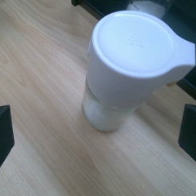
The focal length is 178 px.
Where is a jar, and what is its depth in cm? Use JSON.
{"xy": [128, 69], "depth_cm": 12.0}
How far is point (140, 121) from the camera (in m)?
0.244
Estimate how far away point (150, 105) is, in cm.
25.6
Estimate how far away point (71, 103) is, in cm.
25.1
